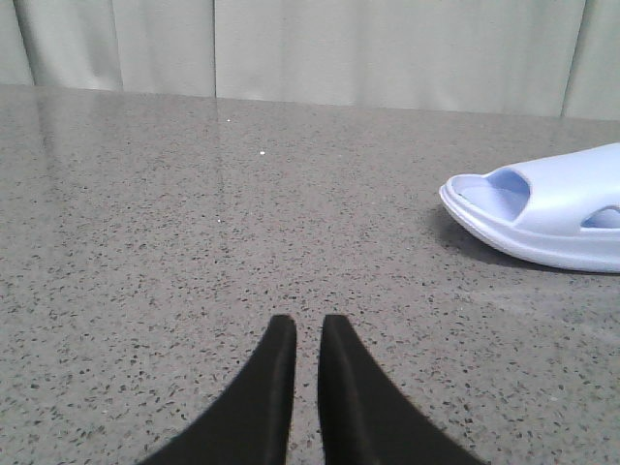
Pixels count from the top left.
pixel of the slipper:
(552, 207)
measured distance the point at (108, 88) to the point at (404, 317):
51.2cm
